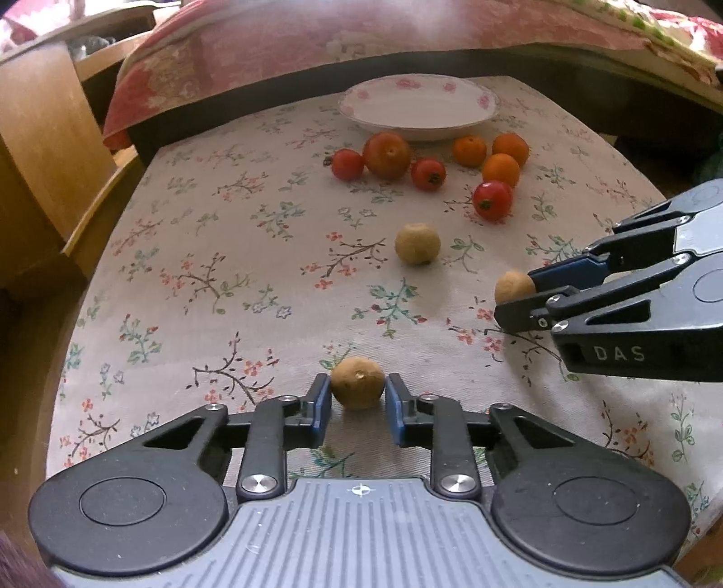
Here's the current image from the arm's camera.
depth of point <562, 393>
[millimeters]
Somewhere near 156 millimeters.

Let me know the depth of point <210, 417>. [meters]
Point <210, 417> sits about 0.090 meters away.

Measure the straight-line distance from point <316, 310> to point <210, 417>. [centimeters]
12.1 centimeters

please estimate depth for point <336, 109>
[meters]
It's roughly 0.395 meters from the lens.

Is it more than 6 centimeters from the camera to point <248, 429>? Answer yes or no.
Yes.

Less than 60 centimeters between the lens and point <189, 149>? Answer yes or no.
Yes.

